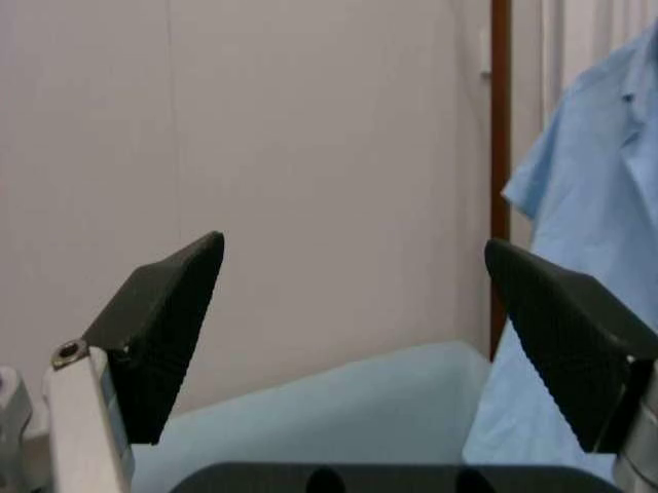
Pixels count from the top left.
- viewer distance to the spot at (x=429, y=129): 81 centimetres.
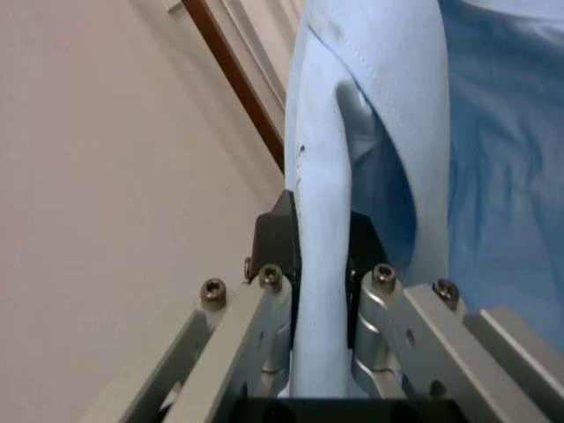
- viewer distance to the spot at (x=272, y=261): 10 centimetres.
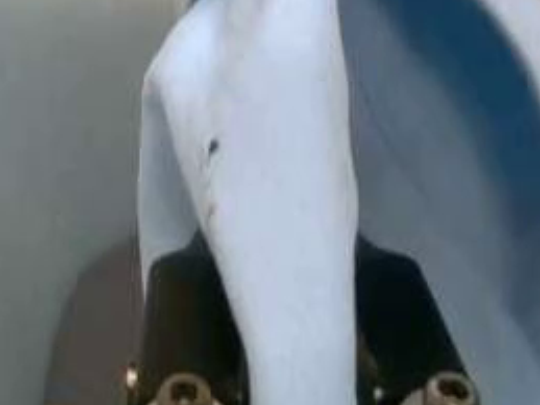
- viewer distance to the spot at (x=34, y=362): 76 centimetres.
